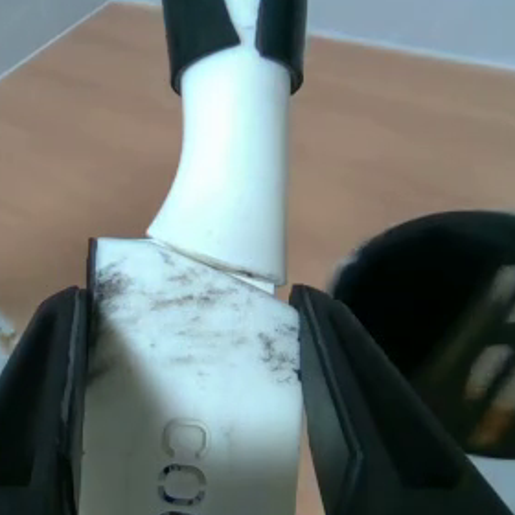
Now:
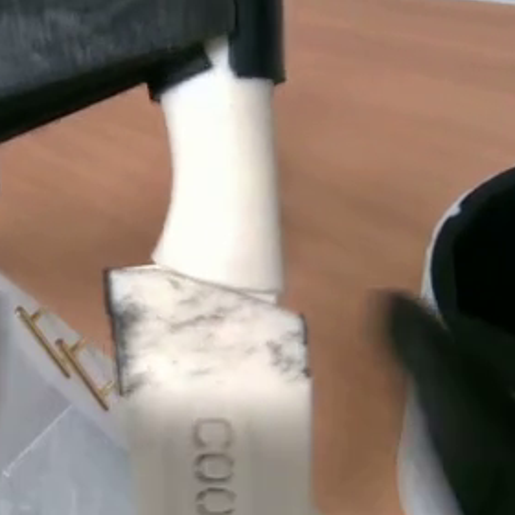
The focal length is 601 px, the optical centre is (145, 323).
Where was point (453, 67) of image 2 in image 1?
[402, 115]
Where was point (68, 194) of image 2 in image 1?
[46, 220]
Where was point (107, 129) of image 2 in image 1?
[85, 160]
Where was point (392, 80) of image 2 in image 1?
[347, 125]
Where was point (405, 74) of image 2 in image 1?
[359, 120]
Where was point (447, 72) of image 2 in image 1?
[396, 120]
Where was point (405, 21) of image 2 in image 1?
[363, 69]
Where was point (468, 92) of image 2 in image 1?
[413, 140]
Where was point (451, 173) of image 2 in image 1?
[391, 215]
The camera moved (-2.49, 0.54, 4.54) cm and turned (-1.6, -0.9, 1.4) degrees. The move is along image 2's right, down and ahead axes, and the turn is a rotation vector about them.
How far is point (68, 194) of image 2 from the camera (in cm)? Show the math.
Same point in image 1: (46, 220)
Lens distortion: small
With the camera's turn undone = (46, 220) rotated by (1.6, 0.9, -1.4) degrees = (52, 205)
Parallax in x = 52 - 68 = -16 px
Pixels from centre = 52 - 145 = -93 px
Depth = (focal length · move right - pixels from centre · move ahead) / parallax = (601 · (-2.49) - (-93) · 4.54) / (-16) = (-1496.49 - (-422.22)) / (-16) = -1074.27 / (-16) = 67.1 cm
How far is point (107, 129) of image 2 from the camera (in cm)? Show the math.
Same point in image 1: (85, 160)
Lens distortion: small
With the camera's turn undone = (85, 160) rotated by (1.6, 0.9, -1.4) degrees = (90, 144)
Parallax in x = 90 - 107 = -17 px
Pixels from centre = 90 - 145 = -55 px
Depth = (focal length · move right - pixels from centre · move ahead) / parallax = (601 · (-2.49) - (-55) · 4.54) / (-17) = (-1496.49 - (-249.7)) / (-17) = -1246.79 / (-17) = 73.3 cm
